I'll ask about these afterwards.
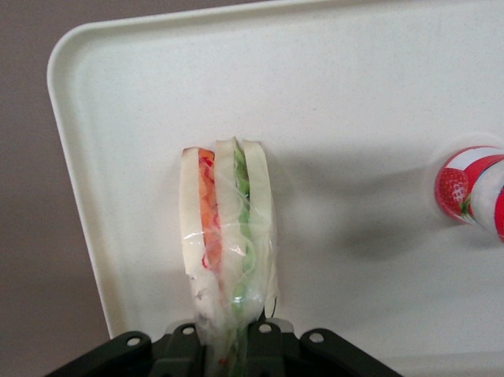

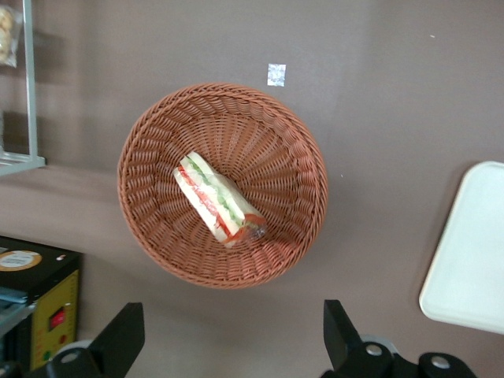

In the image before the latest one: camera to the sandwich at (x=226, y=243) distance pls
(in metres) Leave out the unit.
0.134

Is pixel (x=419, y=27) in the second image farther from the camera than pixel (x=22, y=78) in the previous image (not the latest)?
Yep.

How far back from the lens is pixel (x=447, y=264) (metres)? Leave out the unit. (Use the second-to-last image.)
0.207

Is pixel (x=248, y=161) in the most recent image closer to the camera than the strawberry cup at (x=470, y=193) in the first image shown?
Nope.

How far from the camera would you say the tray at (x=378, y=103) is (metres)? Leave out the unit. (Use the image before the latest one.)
0.182

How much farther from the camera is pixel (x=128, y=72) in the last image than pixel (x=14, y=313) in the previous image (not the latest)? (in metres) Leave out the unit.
0.216

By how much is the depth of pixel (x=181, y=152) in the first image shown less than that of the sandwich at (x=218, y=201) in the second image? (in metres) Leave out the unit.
0.196

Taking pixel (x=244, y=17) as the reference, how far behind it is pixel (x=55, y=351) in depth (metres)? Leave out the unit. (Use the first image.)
0.064

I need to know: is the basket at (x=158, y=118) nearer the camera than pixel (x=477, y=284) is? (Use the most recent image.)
Yep.

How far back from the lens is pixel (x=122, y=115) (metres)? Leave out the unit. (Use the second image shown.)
0.461

